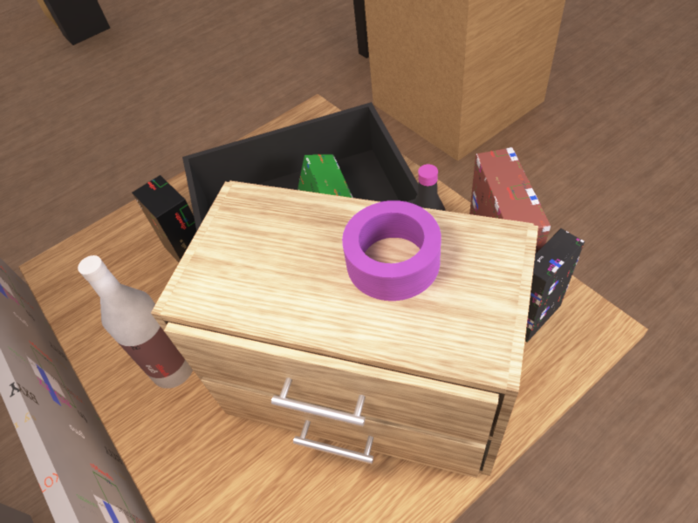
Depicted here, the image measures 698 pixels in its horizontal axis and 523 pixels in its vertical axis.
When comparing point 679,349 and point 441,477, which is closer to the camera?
point 441,477

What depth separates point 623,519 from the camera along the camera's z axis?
153.2 cm

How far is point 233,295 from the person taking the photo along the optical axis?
0.67 metres

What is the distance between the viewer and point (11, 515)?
159.5 cm

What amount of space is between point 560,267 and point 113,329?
64.0cm

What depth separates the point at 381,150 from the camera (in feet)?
3.75

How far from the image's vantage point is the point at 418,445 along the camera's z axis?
0.75 m

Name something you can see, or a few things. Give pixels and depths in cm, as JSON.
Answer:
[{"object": "bottle", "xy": [135, 326], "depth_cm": 78.8}, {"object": "box", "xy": [551, 278], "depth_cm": 78.8}]

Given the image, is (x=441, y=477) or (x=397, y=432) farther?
(x=441, y=477)

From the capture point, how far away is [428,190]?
0.87 m

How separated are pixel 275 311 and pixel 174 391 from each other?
38.1 centimetres

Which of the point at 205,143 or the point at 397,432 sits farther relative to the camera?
the point at 205,143

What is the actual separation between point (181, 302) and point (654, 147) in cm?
232.1

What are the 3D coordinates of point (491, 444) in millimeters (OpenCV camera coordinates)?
(180, 232, 700)

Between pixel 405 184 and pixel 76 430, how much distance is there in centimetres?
67.7

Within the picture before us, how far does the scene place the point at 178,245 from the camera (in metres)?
1.02

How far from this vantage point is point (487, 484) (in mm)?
792

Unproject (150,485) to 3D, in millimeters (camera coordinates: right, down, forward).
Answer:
(-301, 340, 840)
